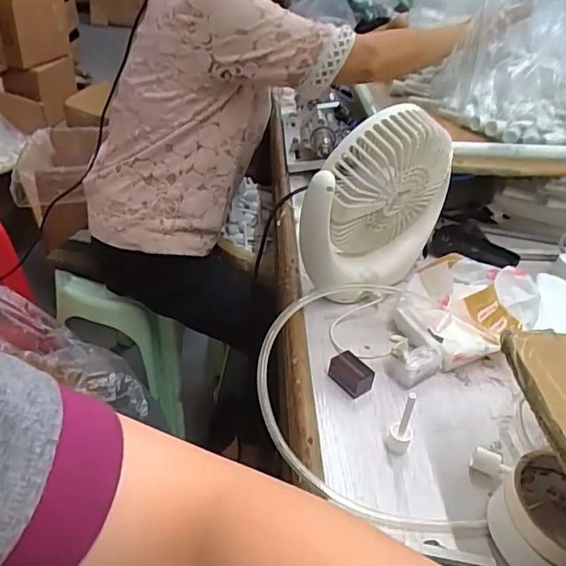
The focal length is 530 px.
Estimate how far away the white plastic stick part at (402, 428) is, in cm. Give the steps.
Edges: (415, 394), (392, 453)
True size ≈ 5.2 cm
Apparent size = √((415 - 392)² + (453 - 394)²) = 63 px
Depth = focal length × true size / apparent size = 530 × 5.2 / 63 = 43.7 cm
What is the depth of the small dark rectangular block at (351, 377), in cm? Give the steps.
Edges: (333, 357), (369, 390)
True size ≈ 4.7 cm
Apparent size = √((369 - 333)² + (390 - 357)²) = 49 px
Depth = focal length × true size / apparent size = 530 × 4.7 / 49 = 50.8 cm
